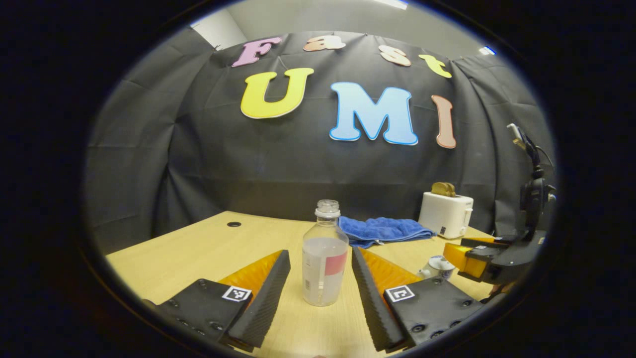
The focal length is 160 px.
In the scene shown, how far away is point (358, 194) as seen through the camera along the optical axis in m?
0.608

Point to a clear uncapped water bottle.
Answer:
[325, 253]

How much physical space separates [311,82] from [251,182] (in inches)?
22.50

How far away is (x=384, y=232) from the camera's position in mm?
453

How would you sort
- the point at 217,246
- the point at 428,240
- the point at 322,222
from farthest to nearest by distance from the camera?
the point at 428,240 → the point at 217,246 → the point at 322,222

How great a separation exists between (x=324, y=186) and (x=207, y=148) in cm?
59.9

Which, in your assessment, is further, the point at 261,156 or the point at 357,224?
the point at 261,156

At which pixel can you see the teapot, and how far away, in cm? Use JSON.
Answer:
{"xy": [437, 266], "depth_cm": 17.8}

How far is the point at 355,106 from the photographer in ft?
1.890

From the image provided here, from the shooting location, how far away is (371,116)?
22.61 inches

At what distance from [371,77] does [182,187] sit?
3.707ft

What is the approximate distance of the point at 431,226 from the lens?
515 millimetres

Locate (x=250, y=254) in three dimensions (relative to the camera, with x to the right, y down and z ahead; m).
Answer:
(-0.181, 0.219, 0.350)

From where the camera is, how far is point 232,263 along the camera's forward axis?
0.292 meters

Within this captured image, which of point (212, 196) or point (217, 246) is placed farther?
point (212, 196)

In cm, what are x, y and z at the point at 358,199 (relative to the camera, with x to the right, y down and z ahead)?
(15.9, 7.8, 61.1)

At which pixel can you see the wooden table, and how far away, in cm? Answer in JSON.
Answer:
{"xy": [198, 253], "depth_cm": 29.0}

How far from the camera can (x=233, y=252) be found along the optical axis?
0.344 m

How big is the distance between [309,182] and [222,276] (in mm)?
473

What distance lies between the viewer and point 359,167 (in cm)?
59.8
